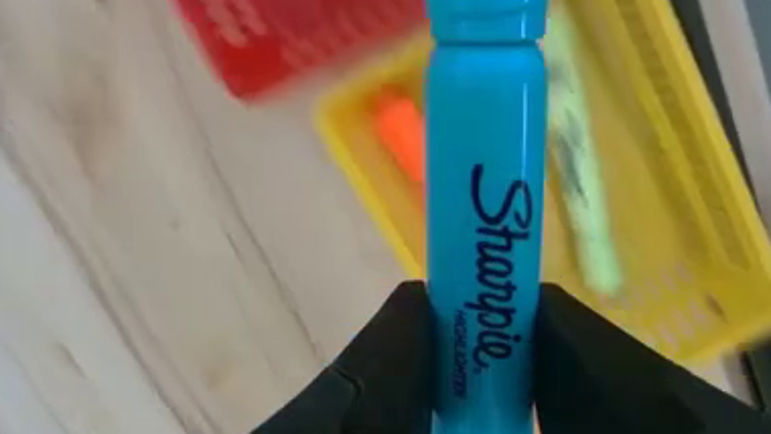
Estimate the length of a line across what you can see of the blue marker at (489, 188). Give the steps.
Real size ≈ 1.5 cm
Opposite edges: (429, 188), (542, 188)
Size in the image = 542 - 429 = 113 px
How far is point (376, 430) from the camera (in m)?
0.06
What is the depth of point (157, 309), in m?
0.28
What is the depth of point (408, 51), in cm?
20.1
